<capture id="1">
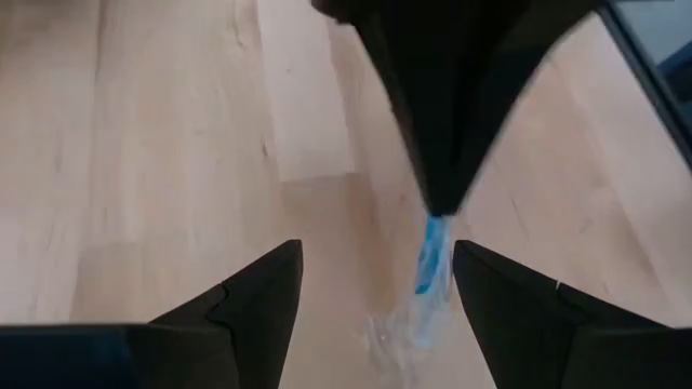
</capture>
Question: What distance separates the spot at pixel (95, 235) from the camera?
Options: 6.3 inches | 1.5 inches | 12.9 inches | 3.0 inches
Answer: 6.3 inches

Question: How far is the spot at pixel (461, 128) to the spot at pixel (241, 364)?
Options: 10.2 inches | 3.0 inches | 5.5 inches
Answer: 3.0 inches

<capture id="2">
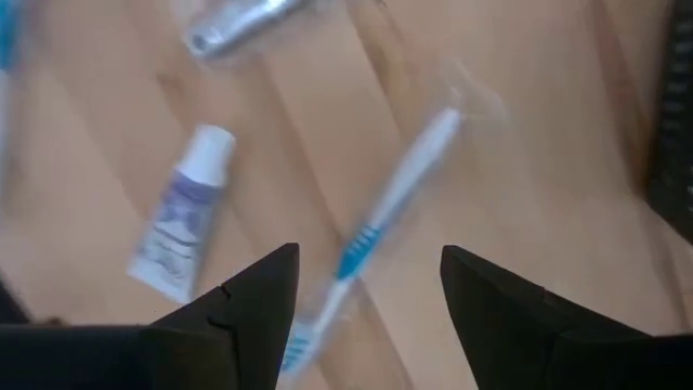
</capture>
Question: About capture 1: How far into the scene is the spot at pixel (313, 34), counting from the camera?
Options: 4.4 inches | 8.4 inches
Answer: 8.4 inches

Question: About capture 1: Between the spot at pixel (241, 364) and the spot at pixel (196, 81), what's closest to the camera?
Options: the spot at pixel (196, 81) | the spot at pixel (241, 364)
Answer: the spot at pixel (241, 364)

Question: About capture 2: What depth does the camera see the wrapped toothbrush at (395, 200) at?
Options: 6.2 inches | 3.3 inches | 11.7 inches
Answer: 6.2 inches

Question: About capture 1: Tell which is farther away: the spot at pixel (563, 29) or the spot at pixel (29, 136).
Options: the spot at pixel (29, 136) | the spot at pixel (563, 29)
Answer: the spot at pixel (29, 136)

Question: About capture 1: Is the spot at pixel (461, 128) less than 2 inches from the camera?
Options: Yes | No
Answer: No

